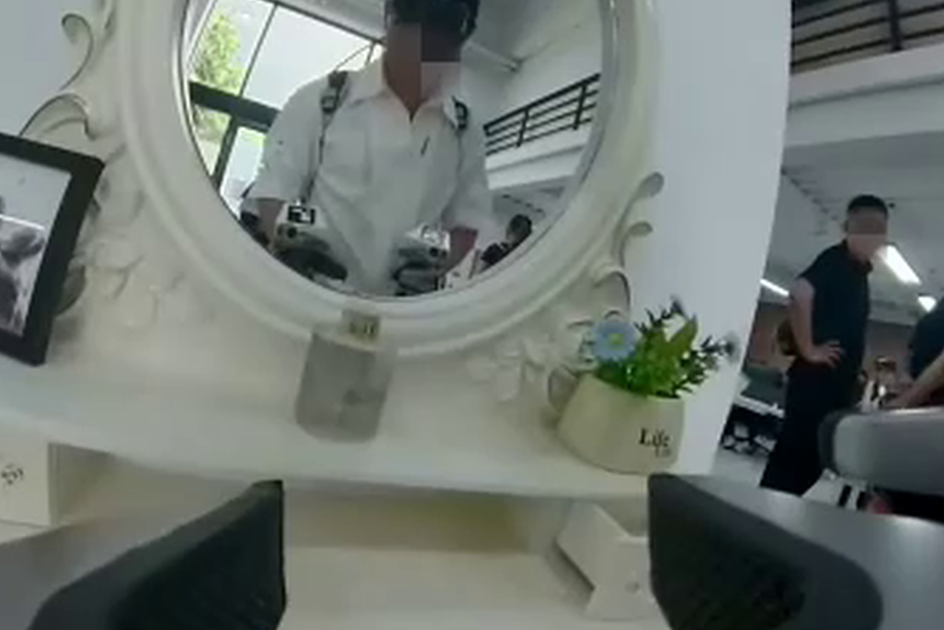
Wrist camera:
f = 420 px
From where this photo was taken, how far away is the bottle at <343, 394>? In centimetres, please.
29.1
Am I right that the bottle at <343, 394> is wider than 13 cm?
No
